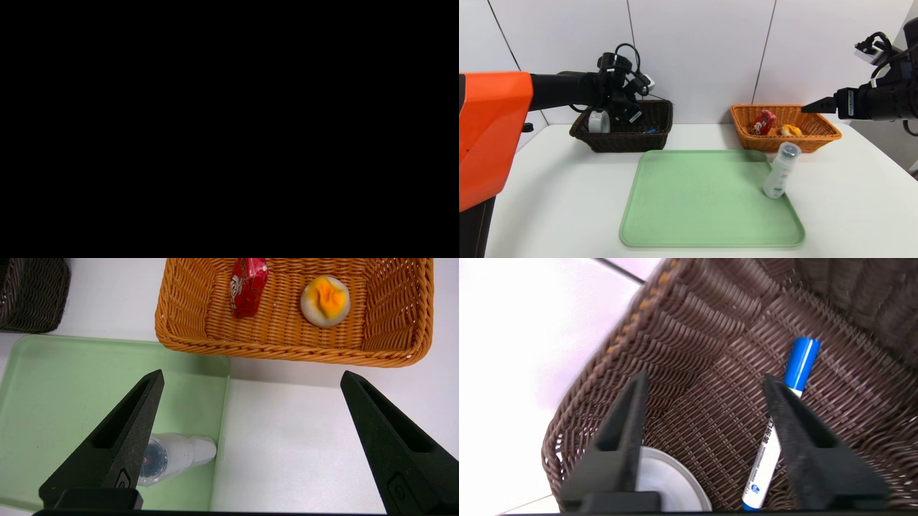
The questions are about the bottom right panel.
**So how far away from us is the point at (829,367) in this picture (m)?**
approx. 0.179 metres

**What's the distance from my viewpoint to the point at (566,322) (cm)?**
approx. 14.1 centimetres

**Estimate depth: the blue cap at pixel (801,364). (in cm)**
approx. 17.1 centimetres

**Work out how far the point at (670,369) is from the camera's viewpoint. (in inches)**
approx. 8.3 inches

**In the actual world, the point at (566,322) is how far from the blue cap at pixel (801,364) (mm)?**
approx. 164 millimetres

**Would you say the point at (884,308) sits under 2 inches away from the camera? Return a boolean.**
false

